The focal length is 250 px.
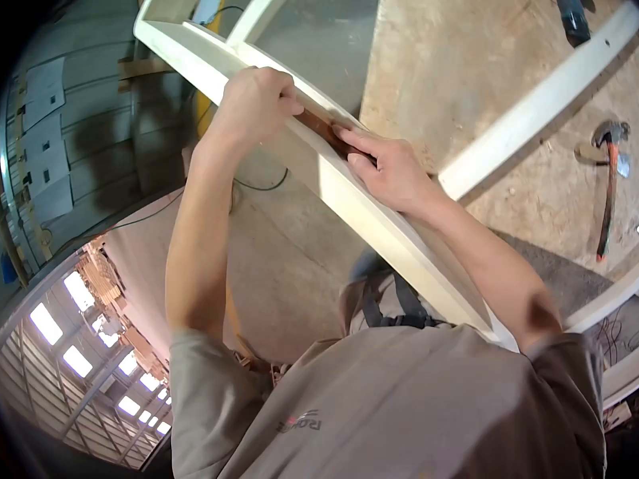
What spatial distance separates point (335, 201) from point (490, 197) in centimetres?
26.0

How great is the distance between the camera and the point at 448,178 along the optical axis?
31.5 centimetres

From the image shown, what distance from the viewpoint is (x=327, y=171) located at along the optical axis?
0.932ft

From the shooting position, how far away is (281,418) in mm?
216

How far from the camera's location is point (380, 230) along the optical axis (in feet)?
0.957

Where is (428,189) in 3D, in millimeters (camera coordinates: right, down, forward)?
(122, -58, 254)

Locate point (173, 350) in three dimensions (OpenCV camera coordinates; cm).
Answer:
(-17.4, 12.5, 22.8)

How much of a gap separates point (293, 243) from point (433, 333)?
1.554 m

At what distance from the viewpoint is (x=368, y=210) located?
0.933 ft

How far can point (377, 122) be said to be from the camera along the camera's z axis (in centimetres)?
35.3

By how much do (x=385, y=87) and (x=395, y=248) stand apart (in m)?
0.251

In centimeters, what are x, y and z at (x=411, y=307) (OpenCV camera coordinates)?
(15.2, 11.3, 37.9)

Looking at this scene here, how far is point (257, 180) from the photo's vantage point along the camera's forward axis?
158.2cm

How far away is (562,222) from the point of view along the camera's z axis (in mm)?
272

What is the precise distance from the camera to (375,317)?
0.407 m

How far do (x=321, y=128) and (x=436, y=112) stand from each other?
0.180m
